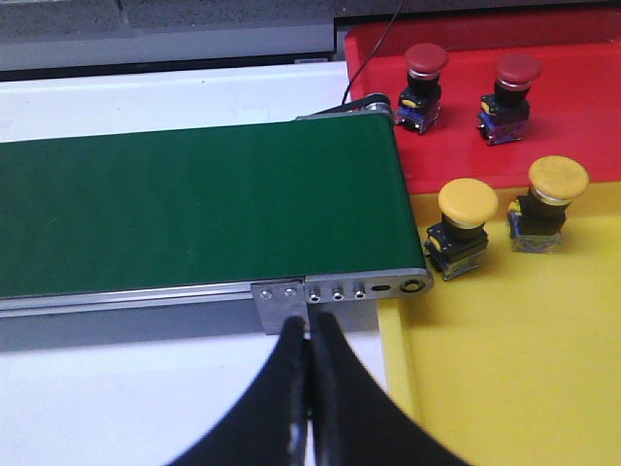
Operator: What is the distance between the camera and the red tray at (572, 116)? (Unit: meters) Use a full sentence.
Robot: The range from the camera to the red tray at (572, 116) is 0.468m.
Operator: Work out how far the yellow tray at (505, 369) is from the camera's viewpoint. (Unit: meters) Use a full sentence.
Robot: The yellow tray at (505, 369) appears at a camera distance of 0.321m.
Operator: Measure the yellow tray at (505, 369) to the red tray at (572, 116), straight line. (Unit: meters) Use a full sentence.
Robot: Measured in 3D, the distance from the yellow tray at (505, 369) to the red tray at (572, 116) is 0.278m.
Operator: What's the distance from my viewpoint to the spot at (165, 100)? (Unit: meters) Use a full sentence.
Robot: From the viewpoint of this photo, the spot at (165, 100) is 0.531m away.
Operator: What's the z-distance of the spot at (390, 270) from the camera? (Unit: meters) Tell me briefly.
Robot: The camera is separated from the spot at (390, 270) by 0.294m.
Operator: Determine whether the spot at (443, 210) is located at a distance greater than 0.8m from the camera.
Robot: No.
